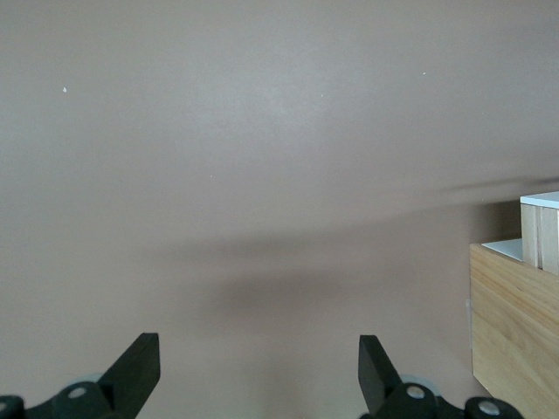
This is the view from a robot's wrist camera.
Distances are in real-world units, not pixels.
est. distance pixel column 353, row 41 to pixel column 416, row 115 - 6.0 inches.
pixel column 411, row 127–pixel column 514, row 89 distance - 6.9 inches.
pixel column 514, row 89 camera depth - 21.3 inches.
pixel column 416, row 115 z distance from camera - 21.4 inches.
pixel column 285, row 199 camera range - 22.1 inches.
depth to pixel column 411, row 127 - 21.5 inches.
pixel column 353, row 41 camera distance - 20.5 inches.
